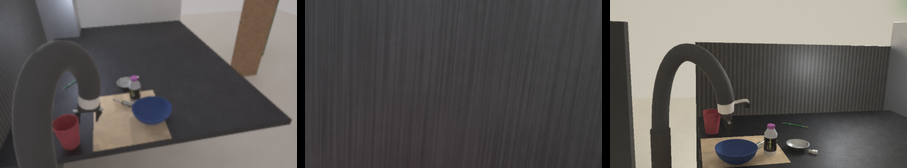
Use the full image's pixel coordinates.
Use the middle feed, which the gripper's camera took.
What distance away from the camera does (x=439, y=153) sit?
0.156m

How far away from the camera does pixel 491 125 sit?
0.486 feet

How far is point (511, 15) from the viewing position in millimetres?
139

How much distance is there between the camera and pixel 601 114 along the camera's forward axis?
0.138m

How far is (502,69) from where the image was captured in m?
0.143
